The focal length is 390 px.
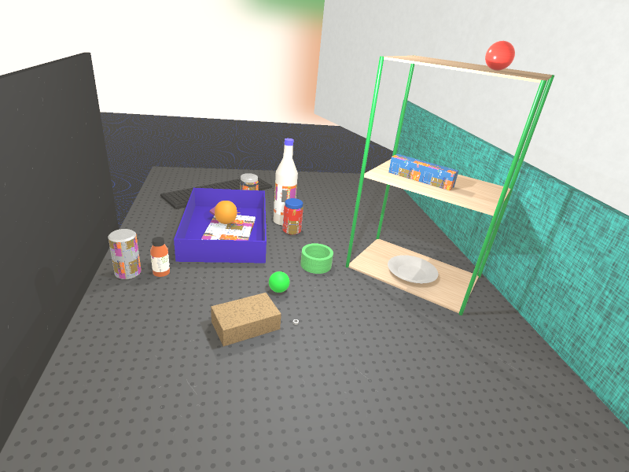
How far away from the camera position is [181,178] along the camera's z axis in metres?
1.69

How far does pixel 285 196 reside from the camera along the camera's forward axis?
1354mm

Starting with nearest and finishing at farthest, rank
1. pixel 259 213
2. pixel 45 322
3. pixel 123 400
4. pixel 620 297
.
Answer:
pixel 123 400
pixel 620 297
pixel 45 322
pixel 259 213

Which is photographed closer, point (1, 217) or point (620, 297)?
point (620, 297)

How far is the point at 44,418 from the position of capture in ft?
2.25

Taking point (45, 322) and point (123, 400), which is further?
point (45, 322)

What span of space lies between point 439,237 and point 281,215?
585mm

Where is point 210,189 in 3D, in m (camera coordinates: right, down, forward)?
(-0.383, -0.169, 1.444)

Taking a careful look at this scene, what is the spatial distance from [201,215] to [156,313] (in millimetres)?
532

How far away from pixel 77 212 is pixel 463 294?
4.395 ft

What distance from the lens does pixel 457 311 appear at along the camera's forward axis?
1.06 meters

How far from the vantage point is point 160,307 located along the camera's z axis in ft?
3.16

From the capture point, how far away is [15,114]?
1015 millimetres

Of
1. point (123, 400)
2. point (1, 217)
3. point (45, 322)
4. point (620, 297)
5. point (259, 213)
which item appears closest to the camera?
point (123, 400)

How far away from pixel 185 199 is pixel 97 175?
1.474ft

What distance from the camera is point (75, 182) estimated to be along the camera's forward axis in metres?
1.40

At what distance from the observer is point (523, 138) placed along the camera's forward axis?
82.6 cm

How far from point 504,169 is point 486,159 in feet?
0.32

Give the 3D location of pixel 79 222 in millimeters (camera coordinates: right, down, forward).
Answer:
(-859, -50, 1436)

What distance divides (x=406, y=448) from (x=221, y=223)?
90.5 cm

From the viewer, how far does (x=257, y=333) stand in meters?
0.91

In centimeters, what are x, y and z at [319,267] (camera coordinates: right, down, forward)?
(1.5, 9.4, 115.2)

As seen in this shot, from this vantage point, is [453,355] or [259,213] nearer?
[453,355]
